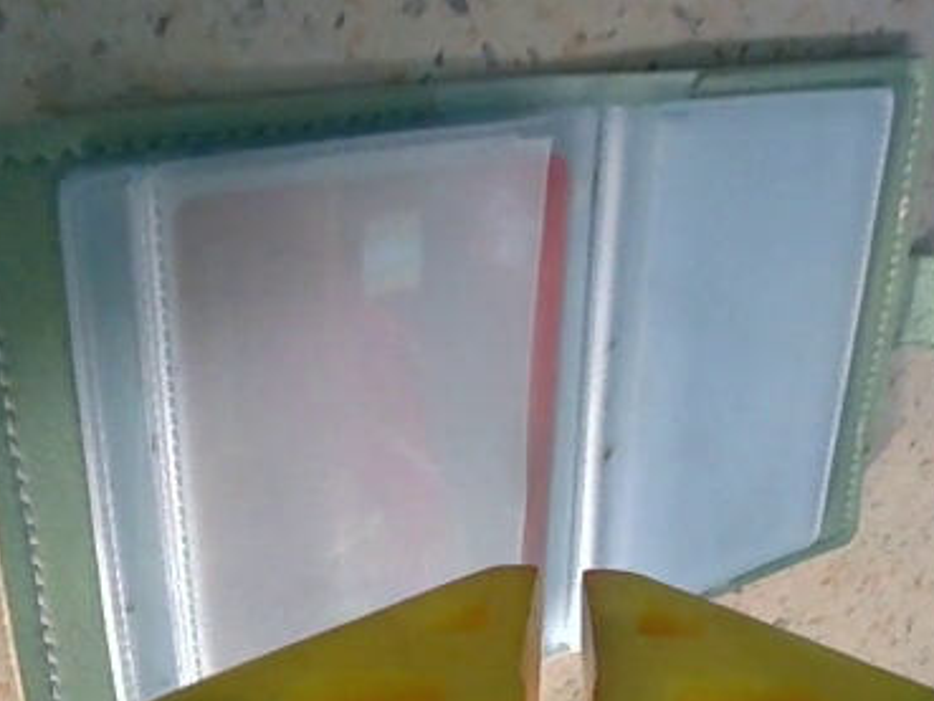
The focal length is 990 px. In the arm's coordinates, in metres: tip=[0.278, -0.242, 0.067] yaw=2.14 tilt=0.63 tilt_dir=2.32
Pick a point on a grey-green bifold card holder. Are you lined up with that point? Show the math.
Grey-green bifold card holder: at (320, 355)
Going straight down, the gripper lands at: (352, 417)
Offset right in the picture ≈ -0.004 m
Offset up in the picture ≈ 0.009 m
Picture right, in the arm's axes = (cos(yaw), sin(yaw)) = (cos(2.14), sin(2.14)) = (-0.539, 0.842)
Picture up, in the arm's axes = (-sin(yaw), cos(yaw)) = (-0.842, -0.539)
Move = offset right * picture right + offset up * picture up = -0.004 * (-0.539, 0.842) + 0.009 * (-0.842, -0.539) = (-0.005, -0.008) m
Goal = tip + move = (0.278, -0.242) + (-0.005, -0.008) = (0.273, -0.250) m
Length of the move = sqrt((-0.005)^2 + (-0.008)^2) = 0.009 m
Lined up (within 0.02 m)? 0.009 < 0.02, so yes
